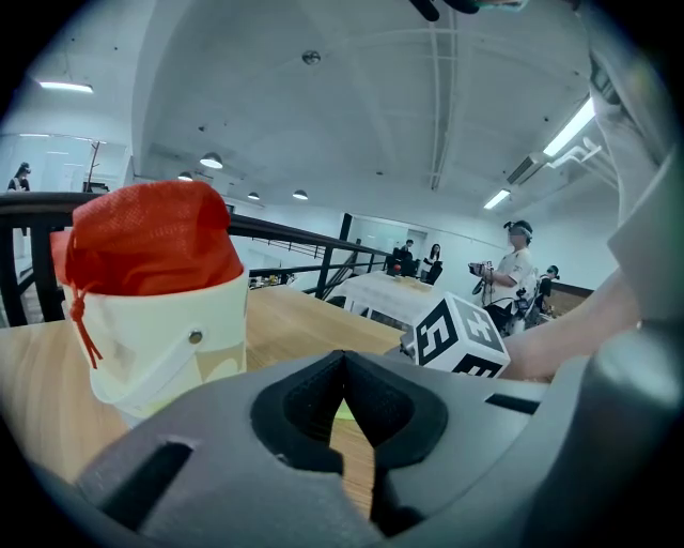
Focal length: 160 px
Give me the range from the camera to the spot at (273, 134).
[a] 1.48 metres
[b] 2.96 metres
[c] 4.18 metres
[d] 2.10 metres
[b]
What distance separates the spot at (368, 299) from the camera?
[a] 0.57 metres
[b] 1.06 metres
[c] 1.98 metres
[b]
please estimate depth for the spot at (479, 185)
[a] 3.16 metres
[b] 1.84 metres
[a]
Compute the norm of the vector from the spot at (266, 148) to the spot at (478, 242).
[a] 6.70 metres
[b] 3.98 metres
[a]
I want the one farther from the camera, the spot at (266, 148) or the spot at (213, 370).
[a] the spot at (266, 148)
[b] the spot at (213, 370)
[a]
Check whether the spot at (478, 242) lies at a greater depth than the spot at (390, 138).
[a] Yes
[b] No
[a]
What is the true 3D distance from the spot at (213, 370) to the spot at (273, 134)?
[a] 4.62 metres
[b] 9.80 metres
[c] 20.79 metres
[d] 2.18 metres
[a]
